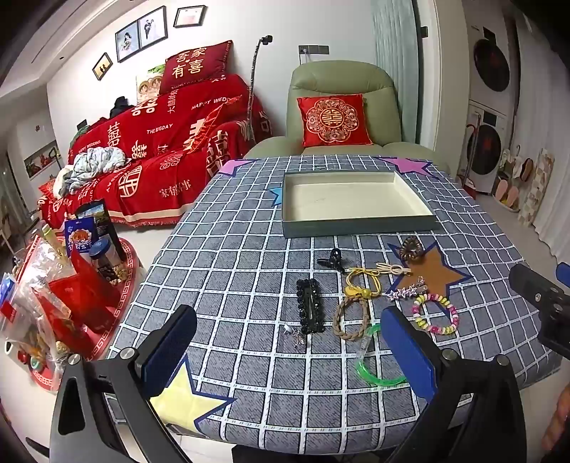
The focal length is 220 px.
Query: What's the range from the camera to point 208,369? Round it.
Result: 21 cm.
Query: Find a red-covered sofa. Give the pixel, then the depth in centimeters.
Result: 160,150, 151 cm
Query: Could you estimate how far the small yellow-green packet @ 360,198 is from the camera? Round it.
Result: I don't see any small yellow-green packet in this image.
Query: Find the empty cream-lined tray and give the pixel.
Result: 356,228
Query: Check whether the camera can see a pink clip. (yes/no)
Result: No.
